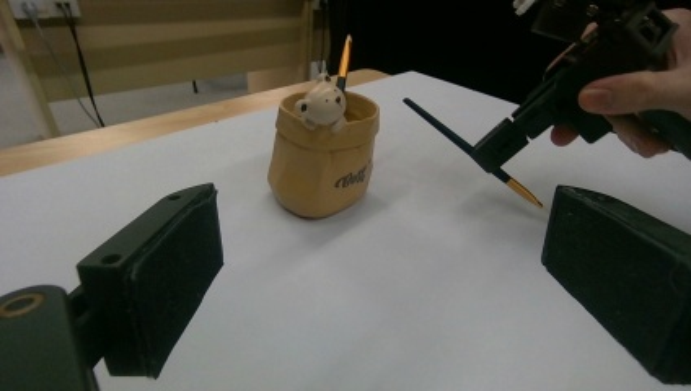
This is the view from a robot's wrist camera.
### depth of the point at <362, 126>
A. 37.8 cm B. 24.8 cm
B

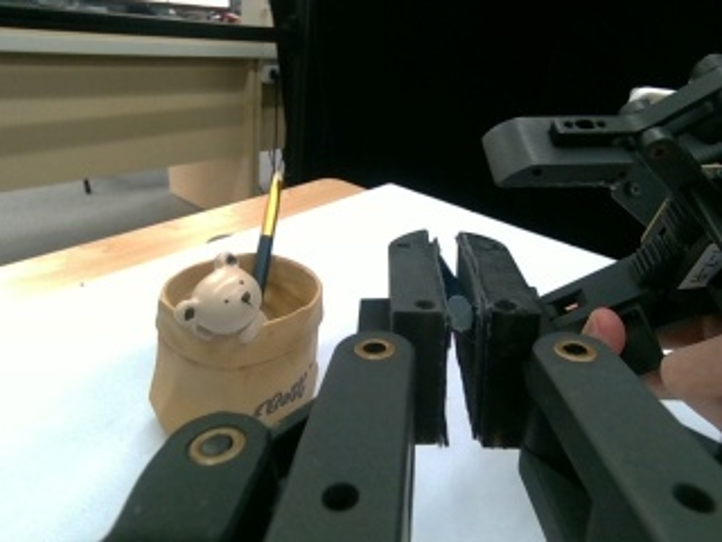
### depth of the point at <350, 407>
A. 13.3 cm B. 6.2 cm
B

